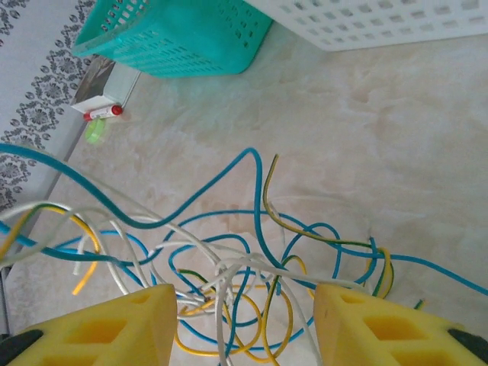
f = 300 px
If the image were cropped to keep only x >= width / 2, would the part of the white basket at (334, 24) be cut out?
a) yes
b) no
b
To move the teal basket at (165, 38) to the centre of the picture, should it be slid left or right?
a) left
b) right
b
